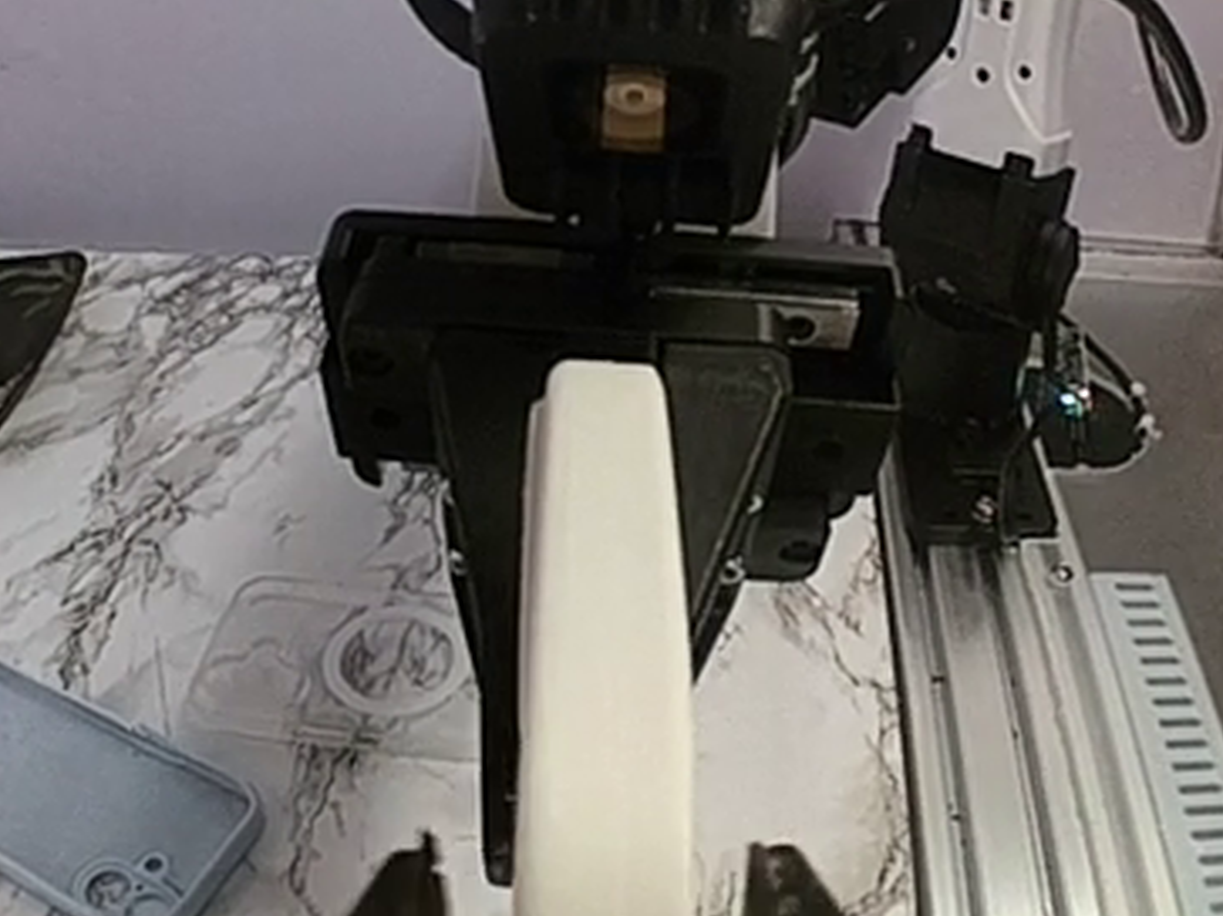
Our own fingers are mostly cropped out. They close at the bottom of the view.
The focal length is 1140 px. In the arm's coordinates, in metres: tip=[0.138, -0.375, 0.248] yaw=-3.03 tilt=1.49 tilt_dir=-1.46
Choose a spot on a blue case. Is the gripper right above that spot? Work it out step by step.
Blue case: at (79, 806)
Spot straight below the gripper: (594, 900)
Offset right in the picture ~ -0.184 m
Offset up in the picture ~ 0.164 m
Picture right, in the arm's axes = (cos(yaw), sin(yaw)) = (cos(-3.03), sin(-3.03)) = (-0.994, -0.111)
Picture up, in the arm's axes = (-sin(yaw), cos(yaw)) = (0.111, -0.994)
Move = offset right * picture right + offset up * picture up = -0.184 * (-0.994, -0.111) + 0.164 * (0.111, -0.994) = (0.201, -0.143) m
Target = tip + move = (0.138, -0.375) + (0.201, -0.143) = (0.339, -0.518) m
Length of the move = sqrt(0.201**2 + (-0.143)**2) = 0.247 m
Lined up (within 0.02 m)? 0.247 >= 0.02, so no
